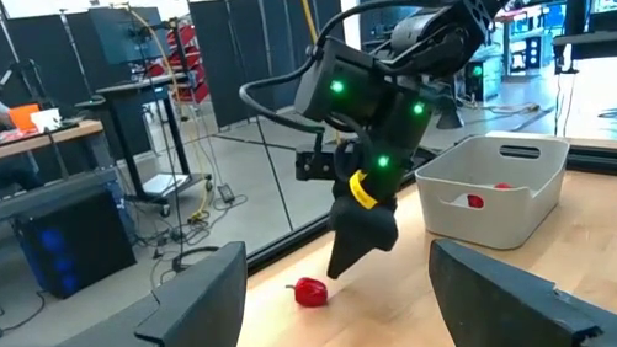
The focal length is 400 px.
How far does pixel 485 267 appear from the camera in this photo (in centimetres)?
8.4

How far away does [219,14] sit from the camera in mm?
4864

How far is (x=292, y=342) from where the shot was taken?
384 millimetres

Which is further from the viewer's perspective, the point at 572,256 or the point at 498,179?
the point at 498,179

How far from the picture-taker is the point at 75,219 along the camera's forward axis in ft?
7.834

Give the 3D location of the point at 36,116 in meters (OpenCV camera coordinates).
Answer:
(-1.729, -0.364, 2.489)

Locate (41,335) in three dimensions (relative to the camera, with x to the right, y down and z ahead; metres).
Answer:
(-1.396, 0.845, 1.995)

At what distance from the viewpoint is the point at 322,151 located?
41.0 cm

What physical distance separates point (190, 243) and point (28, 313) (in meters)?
1.002

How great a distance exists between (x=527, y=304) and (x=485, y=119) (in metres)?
4.524

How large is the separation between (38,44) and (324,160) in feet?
12.903

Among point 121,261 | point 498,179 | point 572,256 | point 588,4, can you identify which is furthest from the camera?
point 121,261

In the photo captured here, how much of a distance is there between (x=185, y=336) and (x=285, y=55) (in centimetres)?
570.1

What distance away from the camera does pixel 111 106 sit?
3200mm

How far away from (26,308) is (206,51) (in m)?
3.436

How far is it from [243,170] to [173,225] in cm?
116.3

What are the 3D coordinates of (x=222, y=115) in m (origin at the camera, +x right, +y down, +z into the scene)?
(-1.072, -0.722, 4.965)

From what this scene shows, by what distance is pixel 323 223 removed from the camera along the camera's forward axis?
0.589 m

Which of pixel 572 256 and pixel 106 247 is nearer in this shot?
pixel 572 256

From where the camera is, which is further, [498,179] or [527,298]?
[498,179]

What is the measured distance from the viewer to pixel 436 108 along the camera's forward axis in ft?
1.293

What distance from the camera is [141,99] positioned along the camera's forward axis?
10.405 ft

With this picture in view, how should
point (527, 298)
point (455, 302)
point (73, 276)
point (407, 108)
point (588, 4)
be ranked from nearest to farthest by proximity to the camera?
point (527, 298) < point (455, 302) < point (407, 108) < point (588, 4) < point (73, 276)
